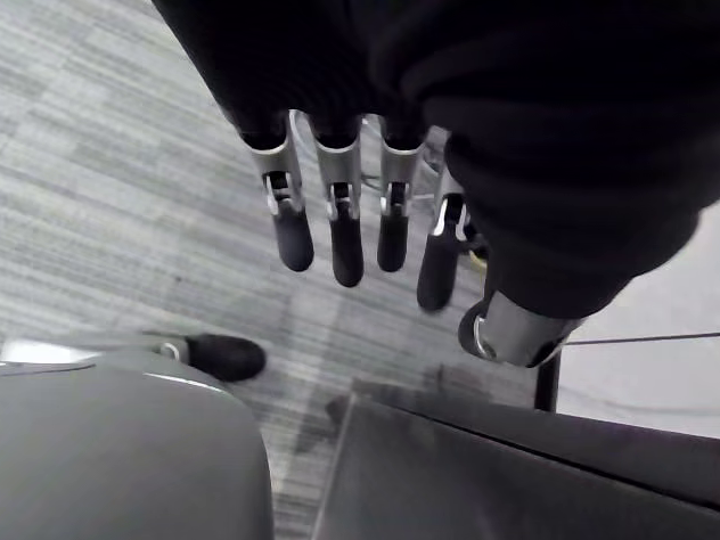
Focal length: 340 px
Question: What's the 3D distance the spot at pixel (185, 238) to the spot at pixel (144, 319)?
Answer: 5.3 in

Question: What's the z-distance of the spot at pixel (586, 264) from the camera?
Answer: 2.3 in

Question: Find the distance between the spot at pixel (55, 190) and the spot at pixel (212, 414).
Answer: 21.3 in

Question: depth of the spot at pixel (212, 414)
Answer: 6.9 in

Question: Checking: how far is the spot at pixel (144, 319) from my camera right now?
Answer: 20.3 in

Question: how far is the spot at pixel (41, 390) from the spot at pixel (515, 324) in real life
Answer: 7.4 in

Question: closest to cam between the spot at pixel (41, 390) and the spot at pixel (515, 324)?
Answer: The spot at pixel (515, 324)

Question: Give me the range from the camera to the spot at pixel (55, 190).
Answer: 20.6 in

